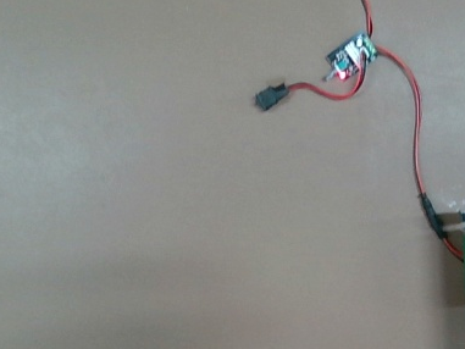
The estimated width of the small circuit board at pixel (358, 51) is 4 cm.
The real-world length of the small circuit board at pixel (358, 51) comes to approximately 6 cm.
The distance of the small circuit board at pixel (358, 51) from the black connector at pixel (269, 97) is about 11 cm.
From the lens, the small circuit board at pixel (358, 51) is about 53 cm away.
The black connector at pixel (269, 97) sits 54 cm from the camera.
